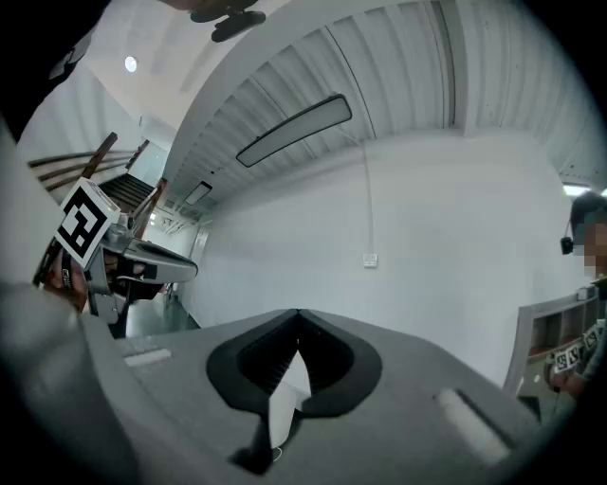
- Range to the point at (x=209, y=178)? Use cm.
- 226.6 centimetres
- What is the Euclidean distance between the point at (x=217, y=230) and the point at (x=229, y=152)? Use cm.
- 150.0 centimetres
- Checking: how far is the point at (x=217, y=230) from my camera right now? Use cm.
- 256.6 centimetres
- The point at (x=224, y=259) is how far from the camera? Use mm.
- 2039 millimetres
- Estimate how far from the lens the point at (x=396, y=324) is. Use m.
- 0.667 metres
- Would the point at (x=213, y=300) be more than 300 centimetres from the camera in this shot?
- no
